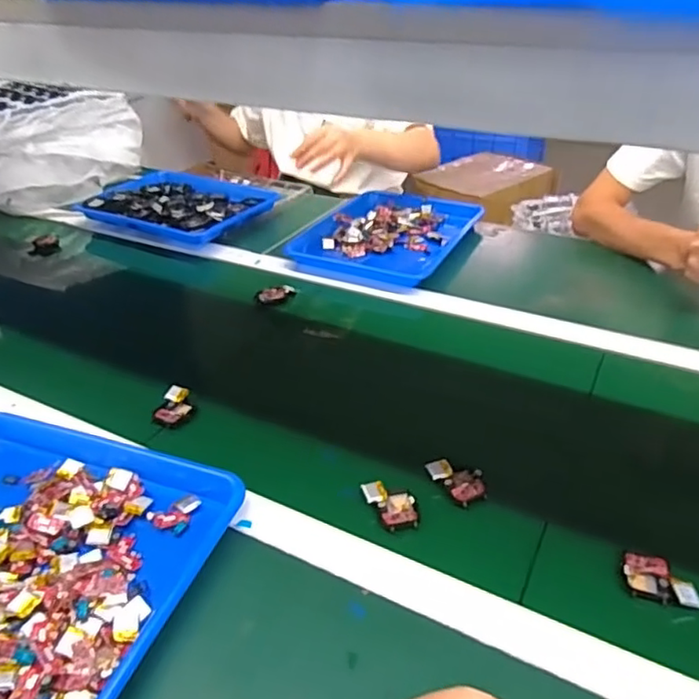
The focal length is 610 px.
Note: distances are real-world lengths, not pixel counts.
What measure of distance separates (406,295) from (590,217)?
353 millimetres

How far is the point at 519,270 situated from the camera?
1.018 metres

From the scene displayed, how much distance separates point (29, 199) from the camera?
3.826 ft

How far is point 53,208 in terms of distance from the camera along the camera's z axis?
115.4 centimetres

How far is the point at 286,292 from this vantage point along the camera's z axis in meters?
0.883

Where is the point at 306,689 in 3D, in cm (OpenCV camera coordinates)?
(-3.1, 24.8, 44.3)

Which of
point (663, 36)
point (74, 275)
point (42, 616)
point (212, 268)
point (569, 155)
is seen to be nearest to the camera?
point (663, 36)

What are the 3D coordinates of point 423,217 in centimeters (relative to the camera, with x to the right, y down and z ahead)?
(13.0, -23.1, 106.1)

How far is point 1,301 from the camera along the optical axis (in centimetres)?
149.5

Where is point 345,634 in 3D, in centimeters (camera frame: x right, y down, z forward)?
(-0.3, 21.9, 46.7)

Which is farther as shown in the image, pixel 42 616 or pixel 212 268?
pixel 212 268

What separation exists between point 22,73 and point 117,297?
1494mm

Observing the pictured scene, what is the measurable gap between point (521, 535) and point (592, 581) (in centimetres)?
6.6

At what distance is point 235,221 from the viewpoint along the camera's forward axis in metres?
1.039

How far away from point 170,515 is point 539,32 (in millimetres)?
477

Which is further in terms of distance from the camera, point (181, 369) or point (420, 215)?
point (181, 369)

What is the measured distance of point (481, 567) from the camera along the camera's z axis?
510mm

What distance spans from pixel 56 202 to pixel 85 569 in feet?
2.946

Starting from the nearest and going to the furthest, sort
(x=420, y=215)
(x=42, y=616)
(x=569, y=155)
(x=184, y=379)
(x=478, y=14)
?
1. (x=478, y=14)
2. (x=42, y=616)
3. (x=420, y=215)
4. (x=184, y=379)
5. (x=569, y=155)

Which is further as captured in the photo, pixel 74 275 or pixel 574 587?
pixel 74 275

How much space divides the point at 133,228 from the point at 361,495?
0.731 m

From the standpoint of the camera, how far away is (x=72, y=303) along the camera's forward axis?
1616 millimetres

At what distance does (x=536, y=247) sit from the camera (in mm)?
1007
